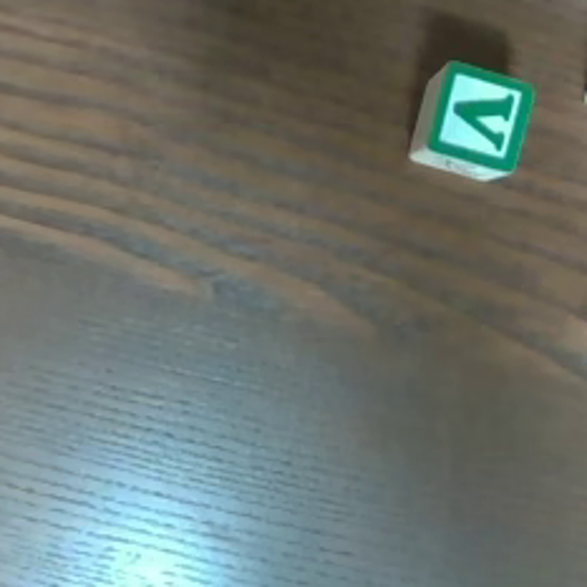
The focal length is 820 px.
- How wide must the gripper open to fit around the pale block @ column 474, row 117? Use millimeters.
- Something like 34 millimeters.
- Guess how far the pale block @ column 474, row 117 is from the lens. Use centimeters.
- Around 26.3 centimeters.
